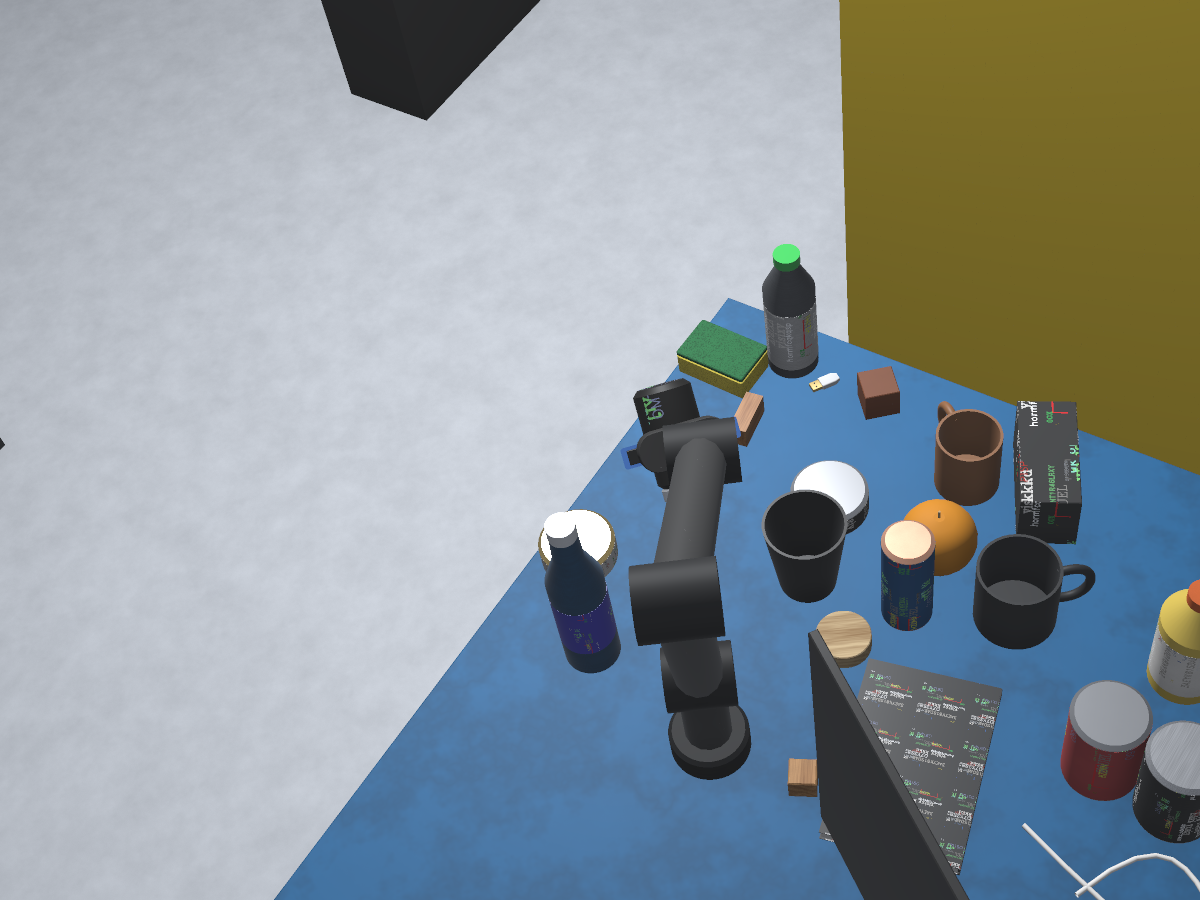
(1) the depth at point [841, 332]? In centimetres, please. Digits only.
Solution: 287
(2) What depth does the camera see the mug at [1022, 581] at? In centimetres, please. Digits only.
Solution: 175
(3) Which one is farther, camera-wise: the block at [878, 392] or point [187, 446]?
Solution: point [187, 446]
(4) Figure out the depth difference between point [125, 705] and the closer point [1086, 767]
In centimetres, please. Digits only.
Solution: 105
